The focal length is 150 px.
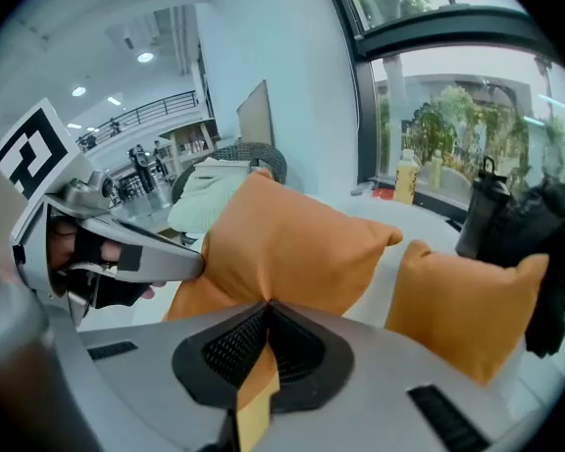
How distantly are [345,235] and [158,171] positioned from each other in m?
4.553

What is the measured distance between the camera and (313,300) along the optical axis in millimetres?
112

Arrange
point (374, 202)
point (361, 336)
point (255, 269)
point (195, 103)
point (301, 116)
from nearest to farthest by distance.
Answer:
point (361, 336)
point (255, 269)
point (374, 202)
point (301, 116)
point (195, 103)

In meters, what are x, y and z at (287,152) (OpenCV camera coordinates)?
(0.030, -0.360, 0.679)

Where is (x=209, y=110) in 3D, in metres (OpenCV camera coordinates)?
(-2.428, -4.010, 3.928)

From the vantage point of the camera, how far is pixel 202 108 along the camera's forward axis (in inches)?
164.99

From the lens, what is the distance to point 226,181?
0.474 m

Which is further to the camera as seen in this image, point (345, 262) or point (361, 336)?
point (345, 262)

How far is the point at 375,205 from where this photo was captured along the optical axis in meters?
0.266

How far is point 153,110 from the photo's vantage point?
11.861 feet

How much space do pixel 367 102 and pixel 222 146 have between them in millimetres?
1373

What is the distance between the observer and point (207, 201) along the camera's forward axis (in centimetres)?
43.4

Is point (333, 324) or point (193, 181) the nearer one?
point (333, 324)

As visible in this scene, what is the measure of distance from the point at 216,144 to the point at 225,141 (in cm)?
9.9

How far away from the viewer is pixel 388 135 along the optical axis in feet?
1.804

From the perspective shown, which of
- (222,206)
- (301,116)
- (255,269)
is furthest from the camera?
(301,116)

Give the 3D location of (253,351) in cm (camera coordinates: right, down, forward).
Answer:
(-1.9, 8.9, 8.4)

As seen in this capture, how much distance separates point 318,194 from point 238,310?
1.866 feet

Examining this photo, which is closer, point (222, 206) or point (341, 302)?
point (341, 302)

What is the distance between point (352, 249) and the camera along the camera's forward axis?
11.4 cm

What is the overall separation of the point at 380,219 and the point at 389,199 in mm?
354

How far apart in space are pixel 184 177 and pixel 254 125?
1.931 ft

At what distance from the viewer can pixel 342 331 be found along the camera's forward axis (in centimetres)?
6.1
